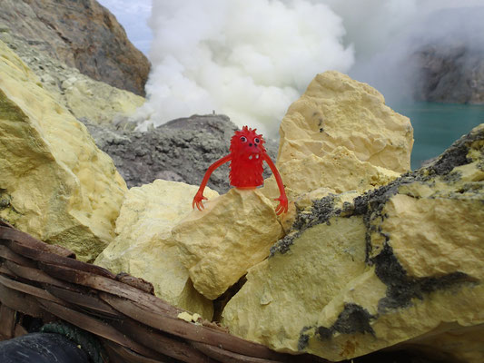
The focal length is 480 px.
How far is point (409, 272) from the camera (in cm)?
28.3
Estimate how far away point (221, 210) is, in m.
0.41
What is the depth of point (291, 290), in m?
0.35
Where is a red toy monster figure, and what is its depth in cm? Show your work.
Position in the image: (245, 167)
Edges: (205, 173), (272, 162)
Span in pixels = √((272 - 205)² + (173 - 162)²) = 68 px
Real span ≈ 5.9 cm
Depth = focal length · real span / span in pixels = 480 · 5.9 / 68 = 41.6 cm
